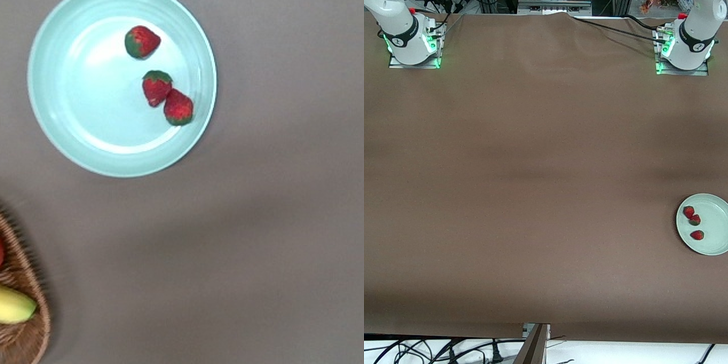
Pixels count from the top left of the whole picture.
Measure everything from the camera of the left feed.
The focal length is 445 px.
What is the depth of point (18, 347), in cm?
57.3
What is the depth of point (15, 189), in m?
0.528
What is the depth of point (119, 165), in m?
0.499
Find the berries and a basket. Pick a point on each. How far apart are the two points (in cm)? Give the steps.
Berries: at (142, 41), depth ≈ 44.6 cm
Basket: at (20, 333), depth ≈ 57.1 cm
Offset in the image plane ≈ 36.7 cm
Depth offset = 57.1 - 44.6 = 12.5 cm
Distance = sqrt(offset in the image plane^2 + depth offset^2) = sqrt(36.7^2 + 12.5^2) = 38.8 cm
